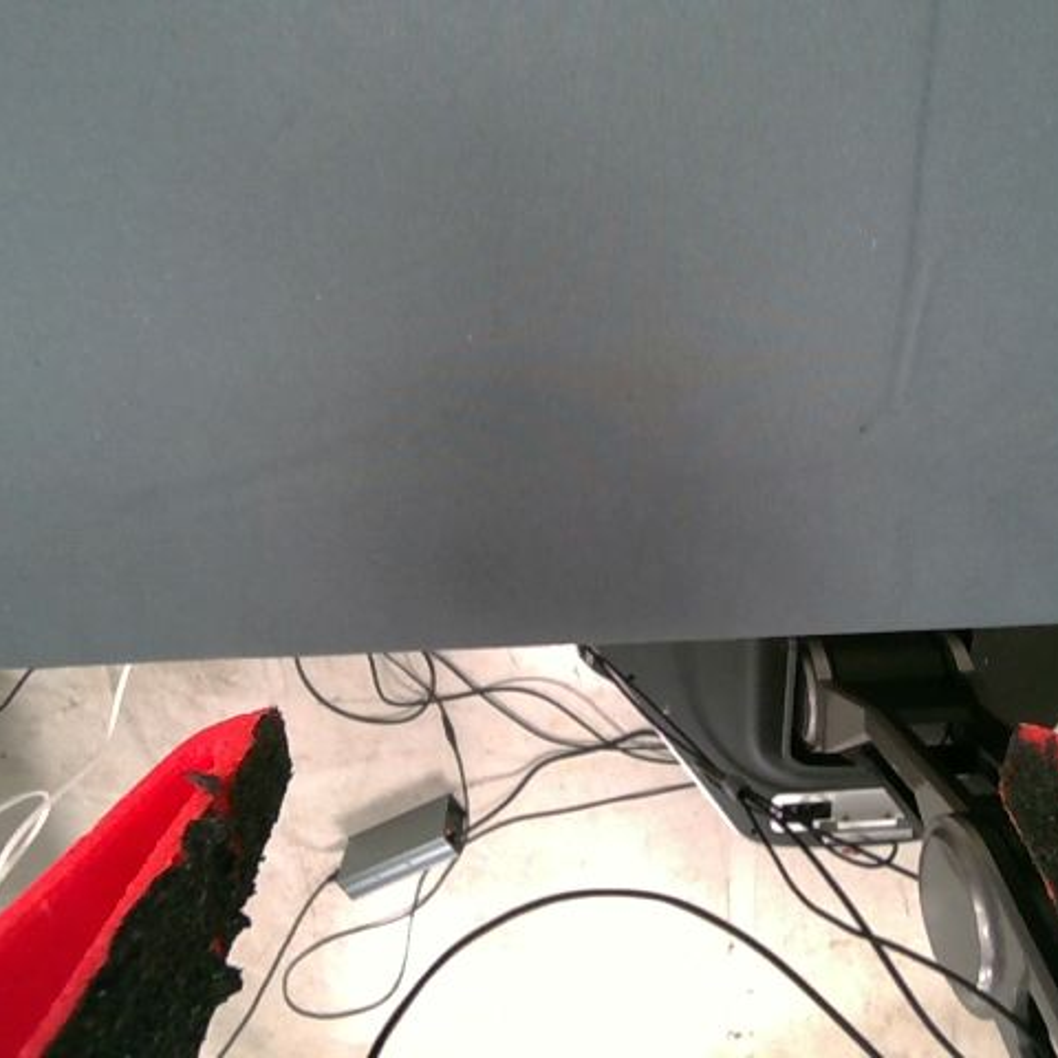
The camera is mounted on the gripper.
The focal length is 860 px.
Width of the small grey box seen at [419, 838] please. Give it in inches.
3.7 inches or so.
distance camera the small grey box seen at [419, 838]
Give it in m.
1.408 metres.
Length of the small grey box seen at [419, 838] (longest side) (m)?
It measures roughly 0.228 metres.
